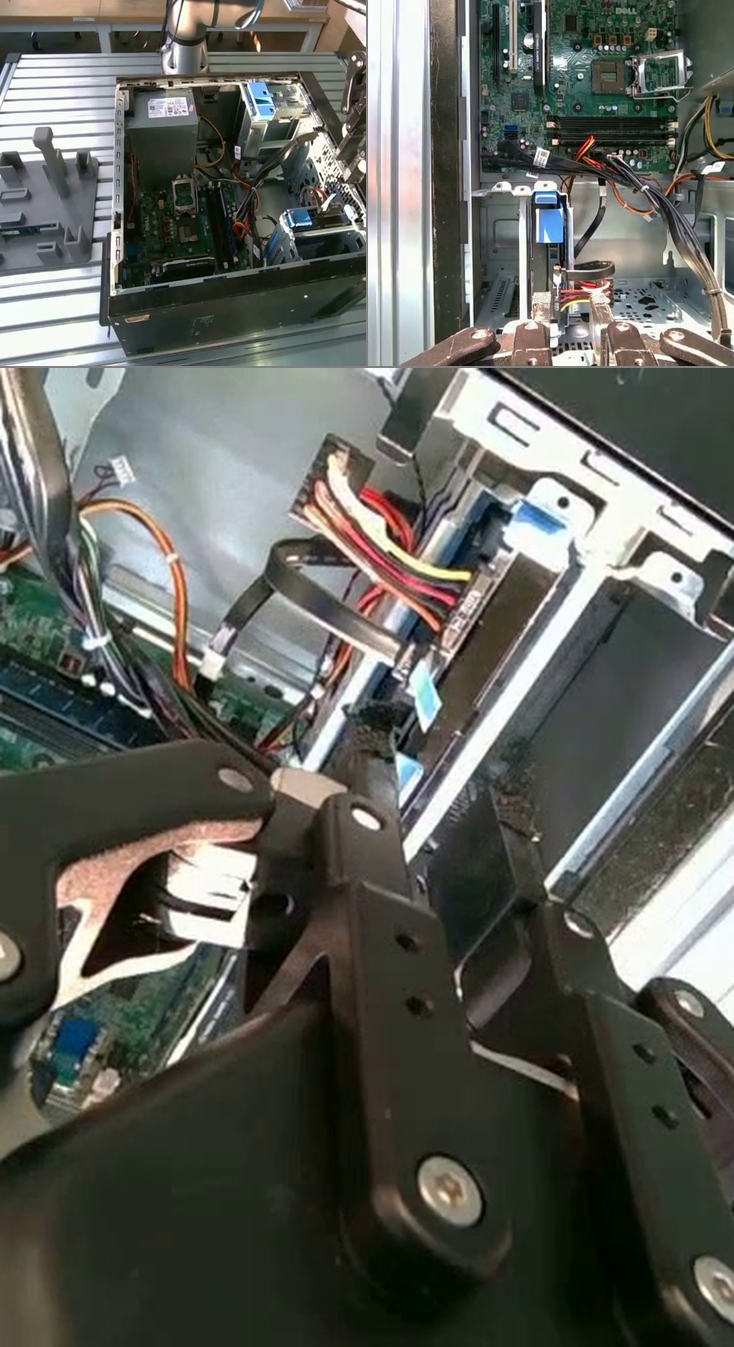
**What's the distance to the surface at (657, 318) from the camera position in mm? Leave out the unit.**
304

**Calculate the distance from the surface at (513, 30) to the surface at (513, 214). (Unit: mm) Leave out the unit.**
224

**The surface at (556, 179) to the surface at (657, 318), how far in mm? Leave out the unit.**
179

**700 mm — is the surface at (710, 113) closer than that to the camera? True or false?**
true

**What's the range from the camera to the surface at (513, 214) in mm? Leave out the unit.**
389

**Measured from the camera, is the surface at (436, 260) farther than the surface at (556, 179)? True or false?**
false

**Camera distance of the surface at (513, 30) in mm? Leave out the unit.**
359

